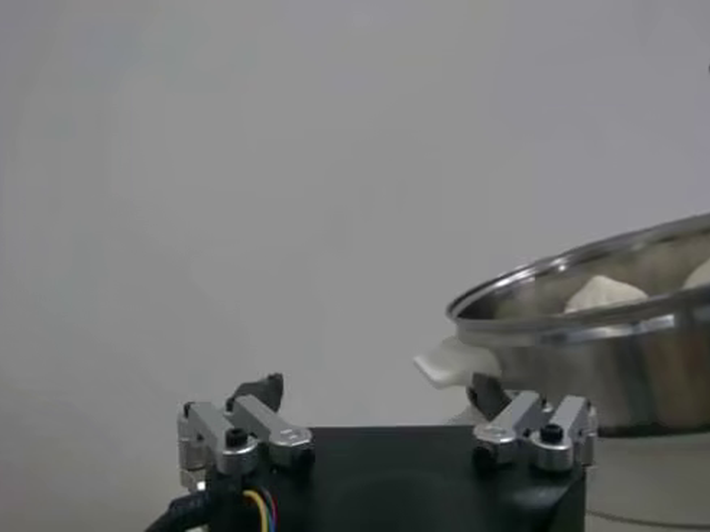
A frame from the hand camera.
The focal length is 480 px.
pixel 518,327 depth (from camera):
0.289 m
pixel 253,353 distance from viewpoint:
0.675 m
camera-to-pixel 169,448 distance:
0.672 m
distance between pixel 518,327 and pixel 169,448:
0.573 m
d(pixel 661,143, pixel 512,116):
0.227 m
camera depth of pixel 661,143:
0.702 m
straight-line distance pixel 253,353 to pixel 226,59:
0.412 m
viewer distance to pixel 301,341:
0.678 m
